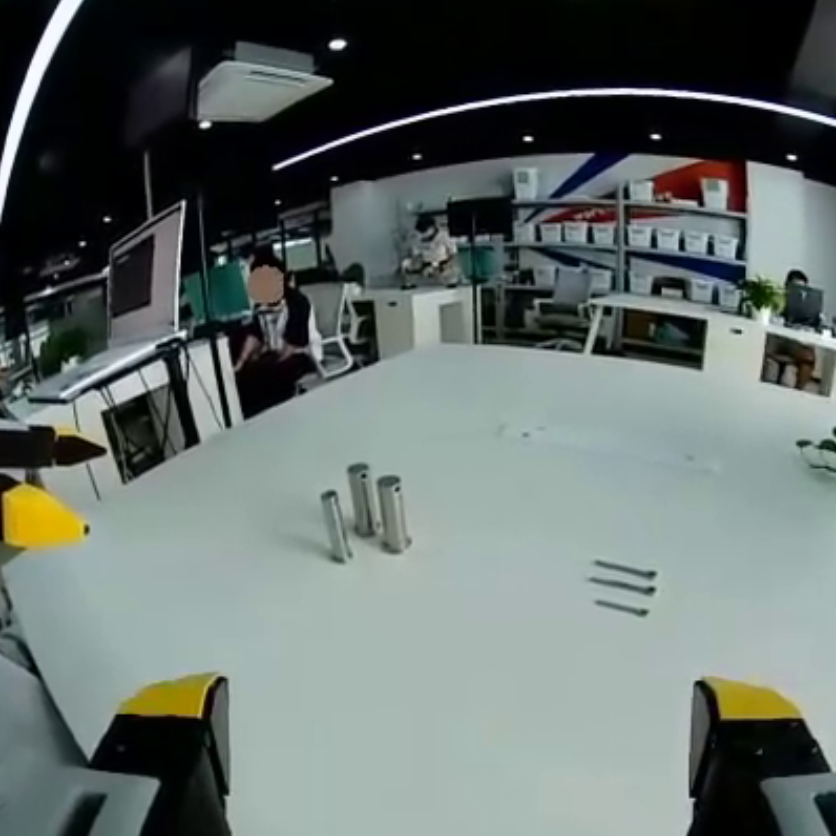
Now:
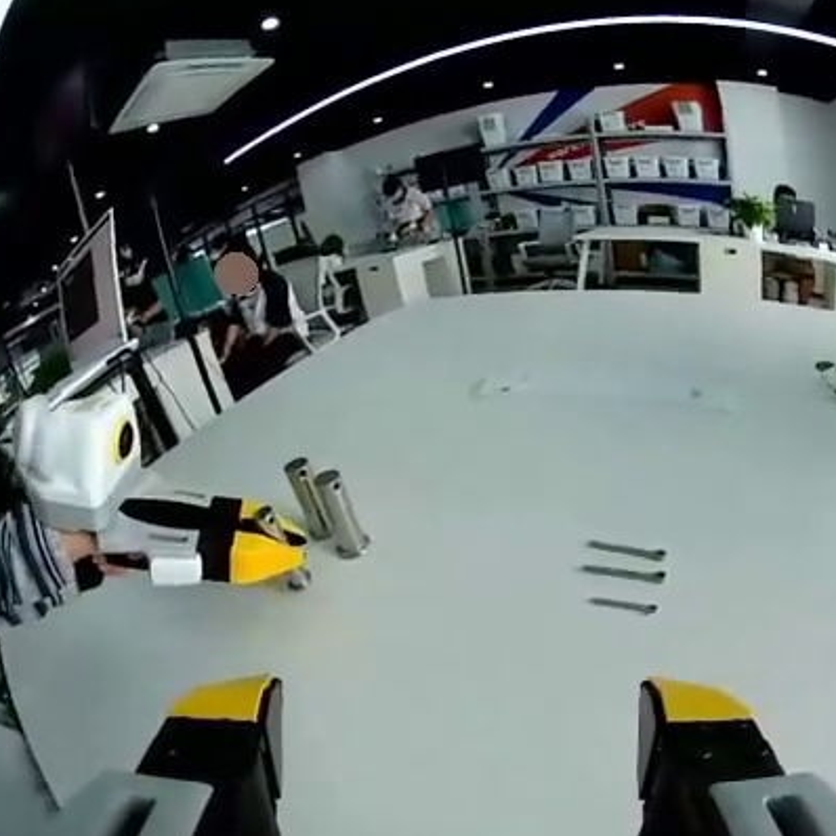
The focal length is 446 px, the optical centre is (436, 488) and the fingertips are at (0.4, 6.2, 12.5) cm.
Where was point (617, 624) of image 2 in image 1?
[616, 621]
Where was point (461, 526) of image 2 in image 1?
[489, 539]
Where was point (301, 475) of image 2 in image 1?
[361, 478]
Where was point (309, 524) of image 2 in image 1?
[357, 521]
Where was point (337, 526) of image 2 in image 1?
[388, 524]
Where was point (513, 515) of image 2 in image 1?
[532, 536]
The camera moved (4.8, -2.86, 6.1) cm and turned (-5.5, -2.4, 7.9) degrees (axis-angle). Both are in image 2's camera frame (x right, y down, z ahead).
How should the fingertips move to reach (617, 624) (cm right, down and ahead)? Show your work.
Same point in image 1: (616, 621)
Lens distortion: large, but it has little effect on this depth
Without the rotation = (616, 621) rotated by (5.5, 2.4, -7.9) degrees = (648, 551)
Disparity in y = 551 - 624 = -73 px
Pixels from centre = 551 - 488 = 63 px
Depth = (focal length × move down - pixels from centre × move ahead) / disparity = (446 × (-2.86) - 63 × 6.1) / (-73) = (-1275.56 - 384.3) / (-73) = -1659.86 / (-73) = 22.7 cm
Right of the camera ≈ 10.1 cm
Down from the camera ≈ 7.6 cm
From the fingertips = (right, down, depth) - fingertips = (10.1, 7.6, 22.7) - (0.4, 6.2, 12.5) = (9.7, 1.4, 10.2) cm
Between the fingers? no
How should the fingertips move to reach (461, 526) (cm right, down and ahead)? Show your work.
Same point in image 1: (489, 539)
Lens distortion: small
Without the rotation = (489, 539) rotated by (5.5, 2.4, -7.9) degrees = (511, 487)
Disparity in x = 511 - 461 = 50 px
Pixels from centre = 511 - 436 = 75 px
Depth = (focal length × move right - pixels from centre × move ahead) / disparity = (446 × 4.8 - 75 × 6.1) / 50 = (2140.8 - 457.5) / 50 = 1683.3 / 50 = 33.7 cm
Right of the camera = (x - centre x) × depth / focal length = (461 - 436) × 33.7 / 446 = 1.9 cm
Down from the camera = (y - centre y) × depth / focal length = (526 - 488) × 33.7 / 446 = 2.9 cm
From the fingertips = (right, down, depth) - fingertips = (1.9, 2.9, 33.7) - (0.4, 6.2, 12.5) = (1.5, -3.3, 21.2) cm
Between the fingers? no
